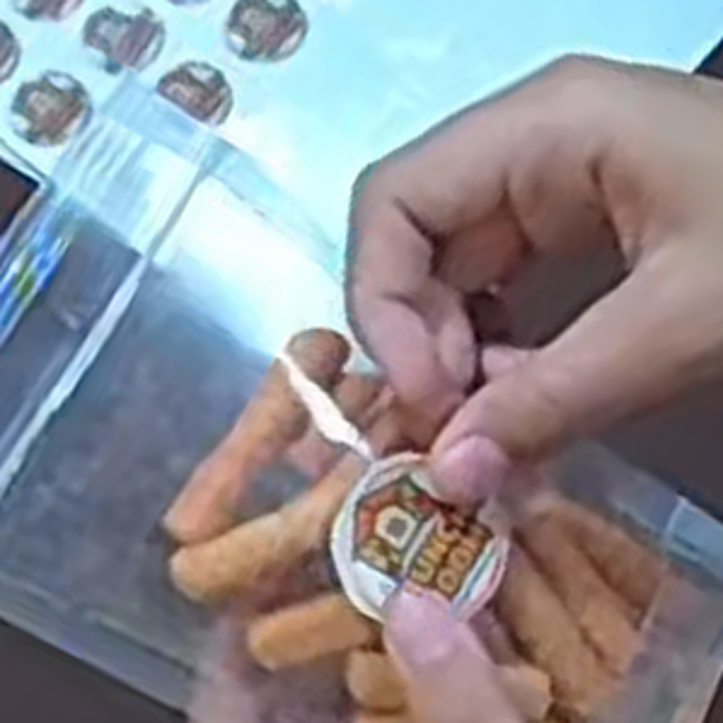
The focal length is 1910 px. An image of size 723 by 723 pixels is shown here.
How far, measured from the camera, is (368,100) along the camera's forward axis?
0.729 m

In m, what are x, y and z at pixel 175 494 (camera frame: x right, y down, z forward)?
(-0.034, 0.025, 0.357)

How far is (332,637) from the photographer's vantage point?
359 millimetres

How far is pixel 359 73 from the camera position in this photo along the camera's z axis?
73.3 centimetres

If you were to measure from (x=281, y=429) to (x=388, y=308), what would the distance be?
33 millimetres

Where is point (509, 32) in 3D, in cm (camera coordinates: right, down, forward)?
(5.7, -12.6, 73.5)

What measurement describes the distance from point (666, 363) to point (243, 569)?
0.086 m

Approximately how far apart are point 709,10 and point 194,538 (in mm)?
447

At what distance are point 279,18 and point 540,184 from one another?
16.44 inches

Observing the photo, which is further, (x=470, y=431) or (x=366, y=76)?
(x=366, y=76)

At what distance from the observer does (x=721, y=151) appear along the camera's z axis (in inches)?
13.21

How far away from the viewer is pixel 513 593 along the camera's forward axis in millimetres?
374

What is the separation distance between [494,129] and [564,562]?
3.60 inches

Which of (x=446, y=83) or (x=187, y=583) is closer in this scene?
(x=187, y=583)

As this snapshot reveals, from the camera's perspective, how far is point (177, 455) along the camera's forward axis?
35.8cm

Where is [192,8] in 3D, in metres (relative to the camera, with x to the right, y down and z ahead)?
(-0.064, -0.135, 0.749)

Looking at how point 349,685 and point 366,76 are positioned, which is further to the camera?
point 366,76

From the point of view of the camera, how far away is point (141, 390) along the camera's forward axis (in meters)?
0.354

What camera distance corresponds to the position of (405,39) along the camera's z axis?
735 millimetres

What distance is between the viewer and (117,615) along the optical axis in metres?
0.350

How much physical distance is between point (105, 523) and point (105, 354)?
31mm
